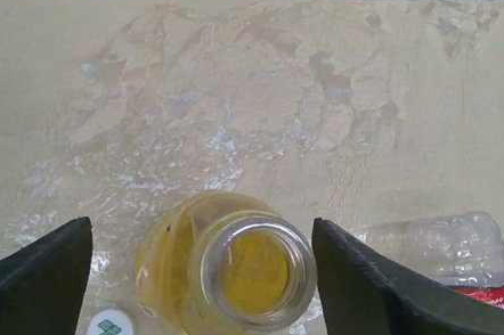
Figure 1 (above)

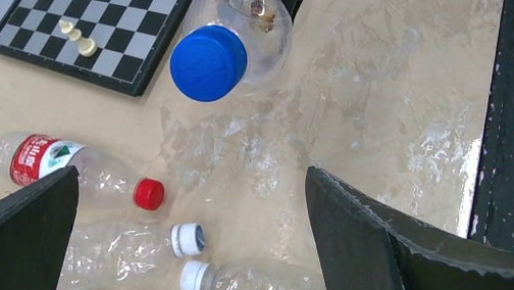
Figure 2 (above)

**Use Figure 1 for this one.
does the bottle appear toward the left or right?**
right

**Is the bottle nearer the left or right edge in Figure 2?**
left

